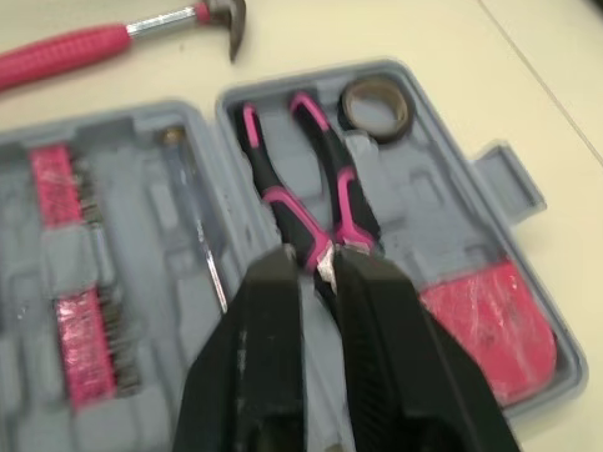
How far away does pixel [207, 210] sit from the point where this was shot? Use a full sentence. The camera sees pixel [207, 210] at a depth of 231mm.
how far apart pixel [493, 334] and pixel [15, 242]
Use a full sentence. The 3D distance between pixel [493, 334] and pixel [15, 242] comes to 217mm.
How far does pixel [496, 270] sit from pixel [437, 294]? Use a full sentence. The distance separating pixel [437, 294] and pixel [496, 270] is roughly 33mm.
Find the depth of pixel [496, 270]. Use a full sentence. In camera coordinates, pixel [496, 270] has a depth of 234mm.
is pixel [437, 294] closer than 480mm to the camera
Return a boolean. True
distance pixel [76, 221] and pixel [207, 210]
Use a full sentence. Pixel [76, 221] and pixel [207, 210] sit about 59mm from each other.
Quick one: depth of pixel [76, 221]? Use a full sentence. Pixel [76, 221] appears at a camera distance of 215mm.
